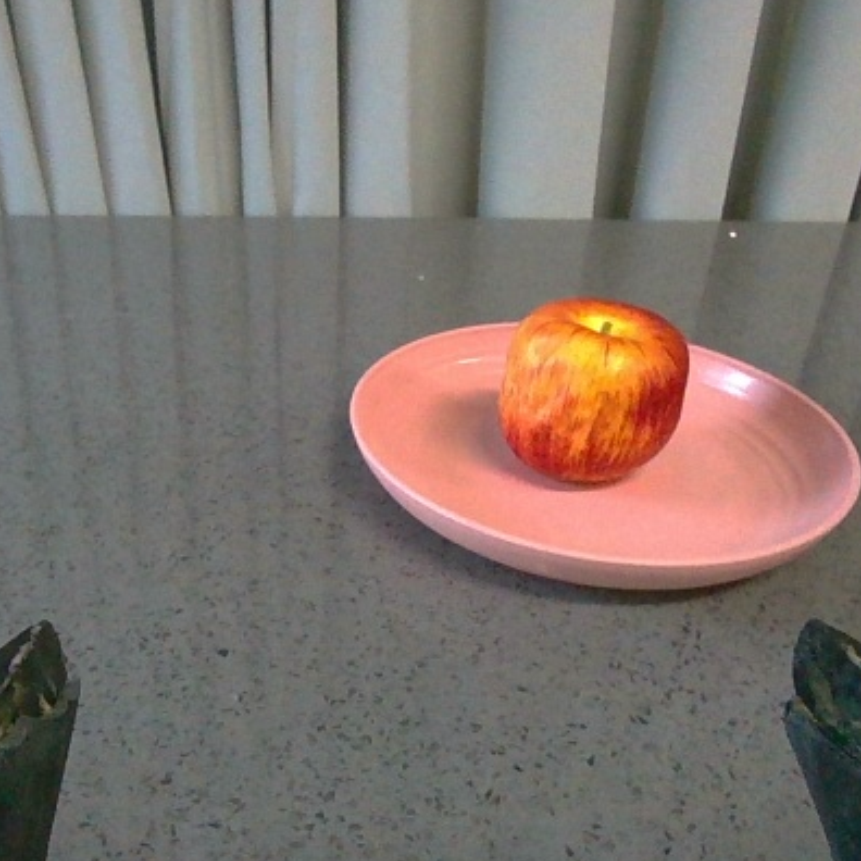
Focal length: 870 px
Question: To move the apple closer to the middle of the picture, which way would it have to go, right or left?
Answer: left

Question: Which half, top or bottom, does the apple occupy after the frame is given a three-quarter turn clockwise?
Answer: top

